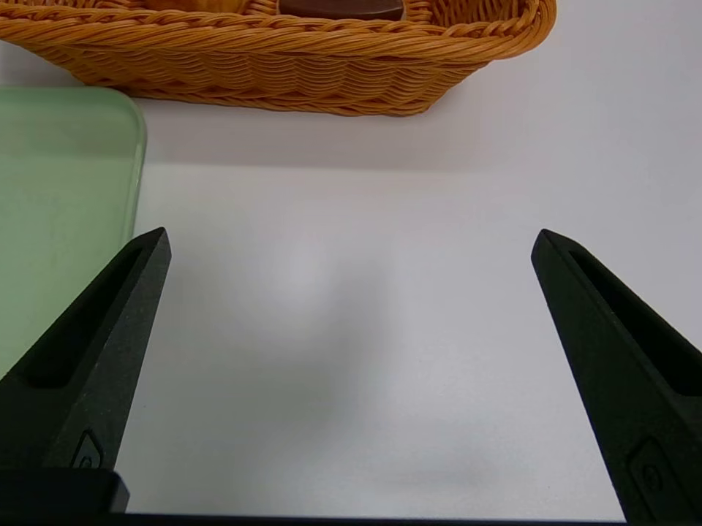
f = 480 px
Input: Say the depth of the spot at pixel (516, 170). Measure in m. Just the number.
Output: 0.304
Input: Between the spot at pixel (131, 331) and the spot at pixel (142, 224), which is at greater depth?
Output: spot at pixel (142, 224)
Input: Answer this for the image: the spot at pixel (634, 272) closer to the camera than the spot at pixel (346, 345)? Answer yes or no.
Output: No.
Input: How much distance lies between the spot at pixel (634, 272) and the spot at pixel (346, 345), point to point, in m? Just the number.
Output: 0.170
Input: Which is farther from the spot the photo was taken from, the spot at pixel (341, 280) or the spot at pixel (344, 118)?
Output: spot at pixel (344, 118)
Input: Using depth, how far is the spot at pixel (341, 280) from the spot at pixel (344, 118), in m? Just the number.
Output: 0.113
